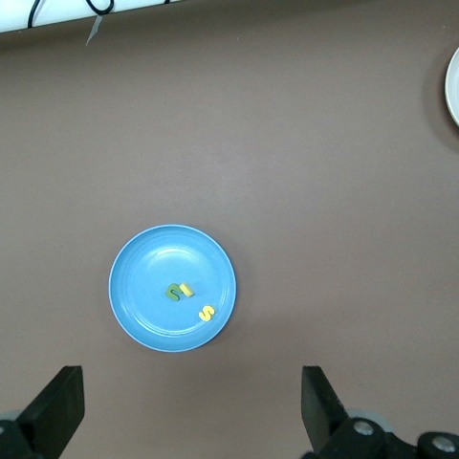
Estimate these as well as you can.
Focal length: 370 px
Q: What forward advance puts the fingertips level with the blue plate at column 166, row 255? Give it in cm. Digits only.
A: 42.8
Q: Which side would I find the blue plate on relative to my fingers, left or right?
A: left
